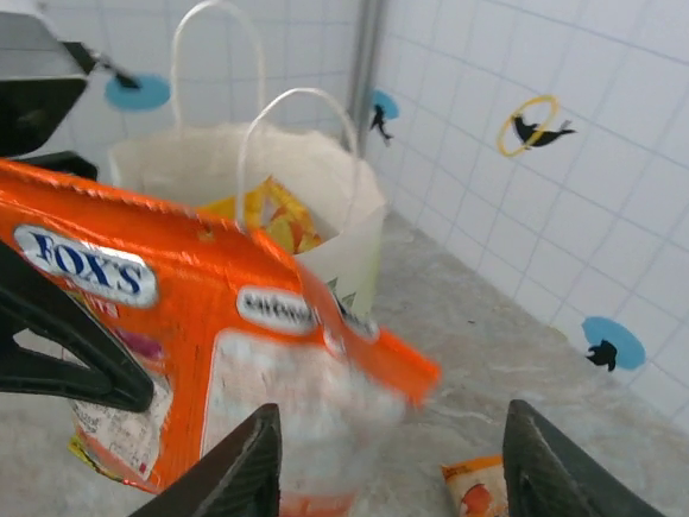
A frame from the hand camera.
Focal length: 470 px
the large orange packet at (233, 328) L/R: left
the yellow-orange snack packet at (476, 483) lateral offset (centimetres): 8.2 right
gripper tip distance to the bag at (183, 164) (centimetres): 38.0
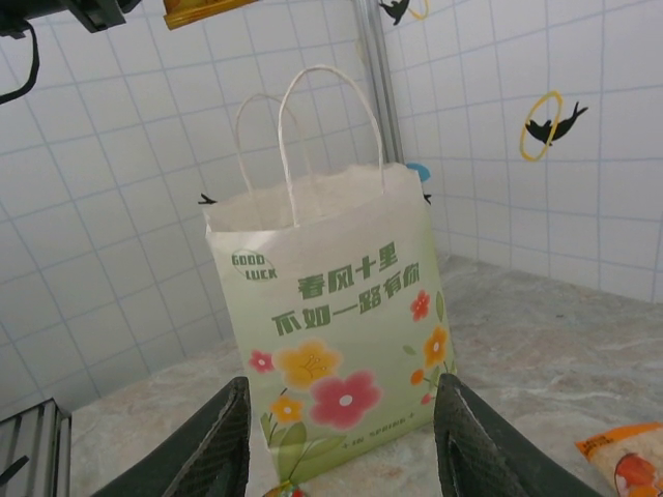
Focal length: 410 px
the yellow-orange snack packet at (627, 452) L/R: right
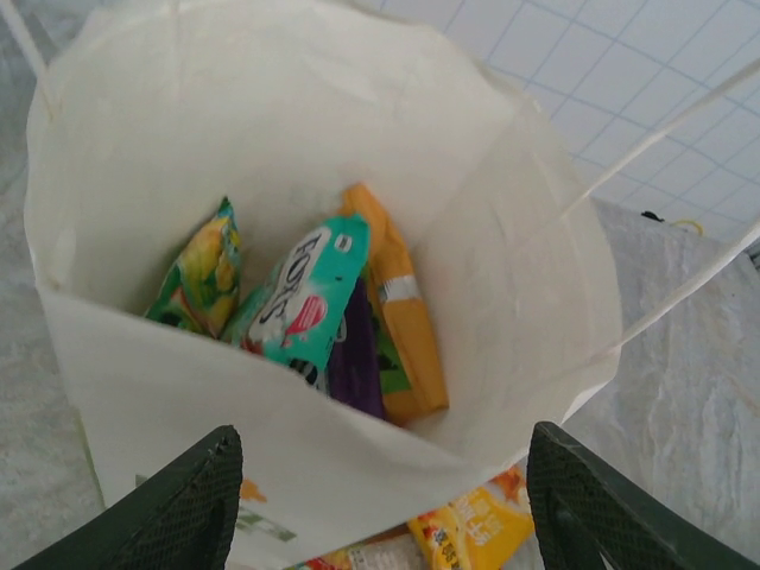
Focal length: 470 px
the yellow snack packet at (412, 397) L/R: right
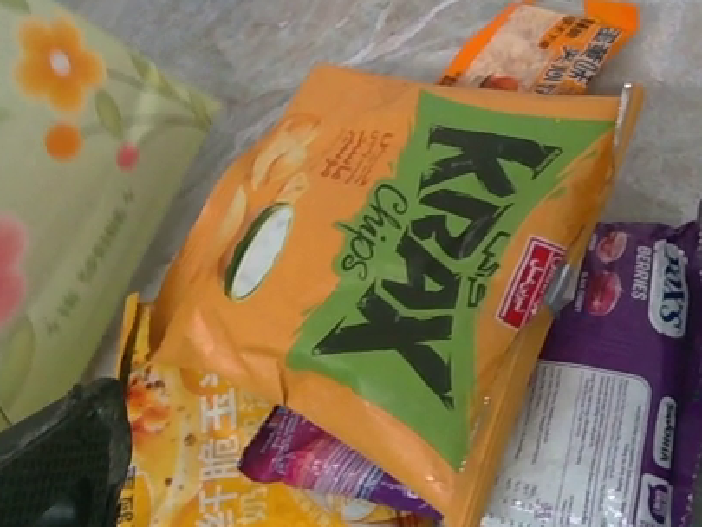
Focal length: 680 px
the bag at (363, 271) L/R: left
